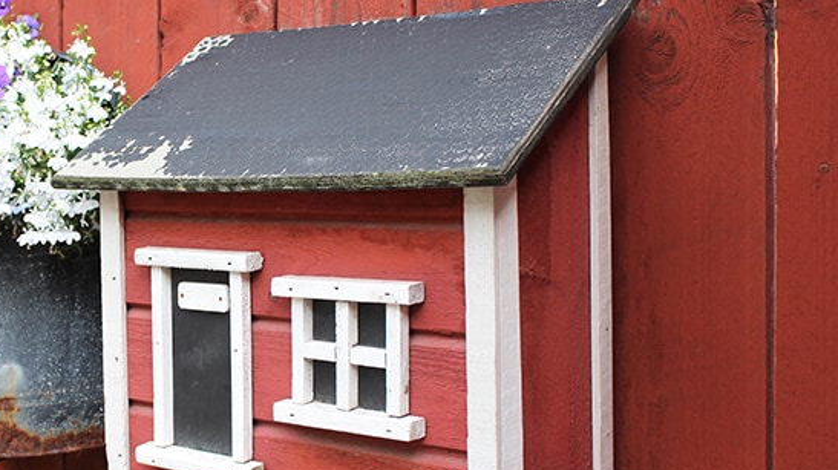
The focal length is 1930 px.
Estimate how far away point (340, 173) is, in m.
1.551
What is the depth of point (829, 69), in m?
1.579
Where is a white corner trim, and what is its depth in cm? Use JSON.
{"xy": [601, 293], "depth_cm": 165.4}
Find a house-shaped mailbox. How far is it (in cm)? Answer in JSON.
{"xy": [368, 282], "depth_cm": 157.9}
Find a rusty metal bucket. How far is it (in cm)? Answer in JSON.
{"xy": [11, 352], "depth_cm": 196.3}
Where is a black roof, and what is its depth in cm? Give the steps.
Position in the image: (359, 101)
Opposite edges: (55, 179), (607, 46)
Size in the image = √((607 − 55)² + (179 − 46)²) = 568 px
Real size ≈ 48.7 cm
Depth = focal length × real size / size in the image = 1930 × 48.7 / 568 = 165.5 cm
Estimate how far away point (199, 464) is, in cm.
170.2
